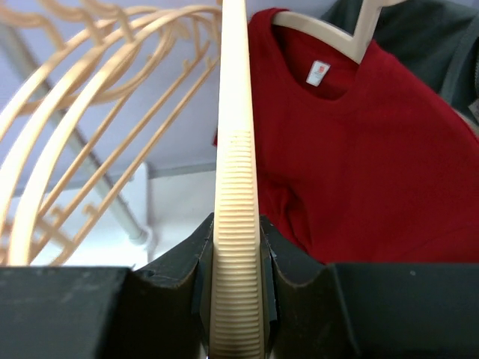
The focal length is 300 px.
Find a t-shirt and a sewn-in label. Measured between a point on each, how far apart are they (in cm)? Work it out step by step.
T-shirt: at (368, 161), depth ~ 31.7 cm
Sewn-in label: at (319, 67), depth ~ 33.0 cm
Offset across the image ~ 11.7 cm
Depth offset = 33.0 - 31.7 = 1.3 cm
Straight-line distance = sqrt(offset across the image**2 + depth offset**2) = sqrt(11.7**2 + 1.3**2) = 11.8 cm
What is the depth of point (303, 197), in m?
0.495
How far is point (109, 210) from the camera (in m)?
0.615
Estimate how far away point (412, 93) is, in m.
0.236
